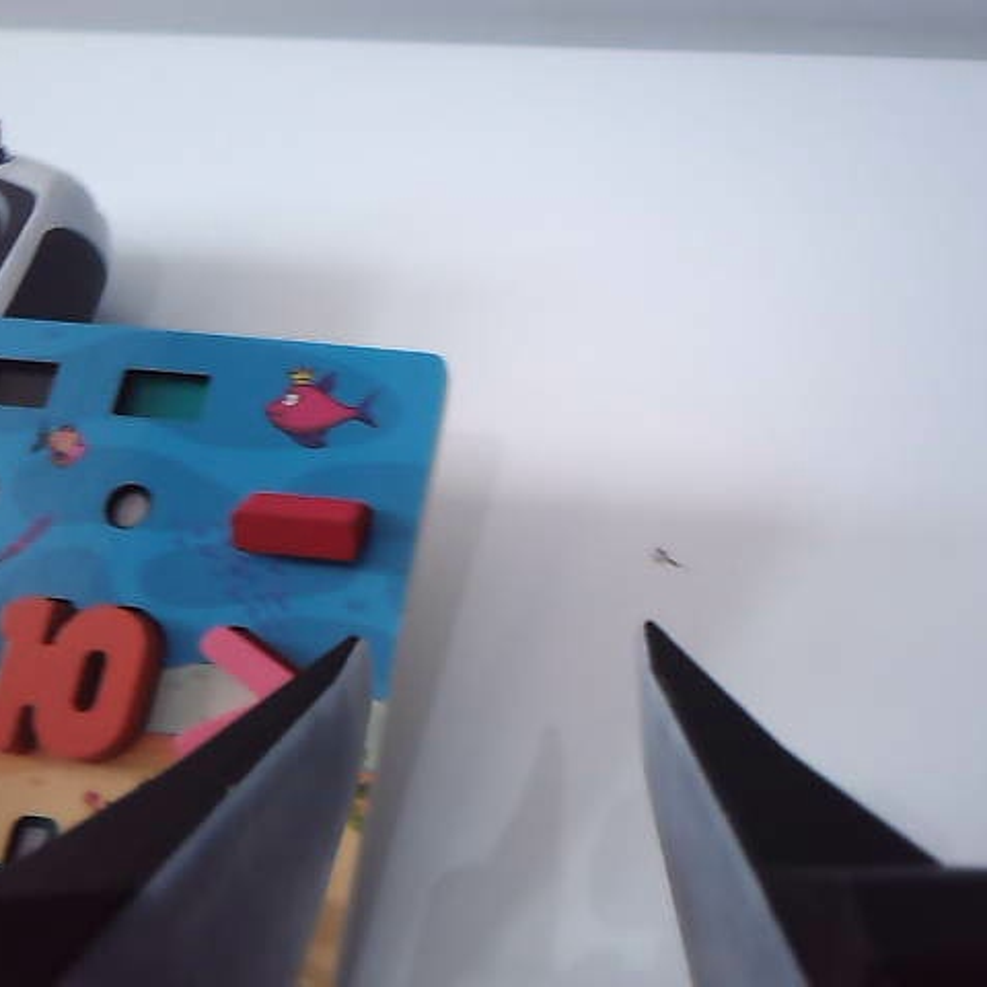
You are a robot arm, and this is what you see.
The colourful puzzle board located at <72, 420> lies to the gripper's left.
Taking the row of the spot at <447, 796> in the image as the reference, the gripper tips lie above it.
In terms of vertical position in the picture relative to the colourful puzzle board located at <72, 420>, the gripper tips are further down.
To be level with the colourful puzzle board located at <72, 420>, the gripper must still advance 13.0cm.
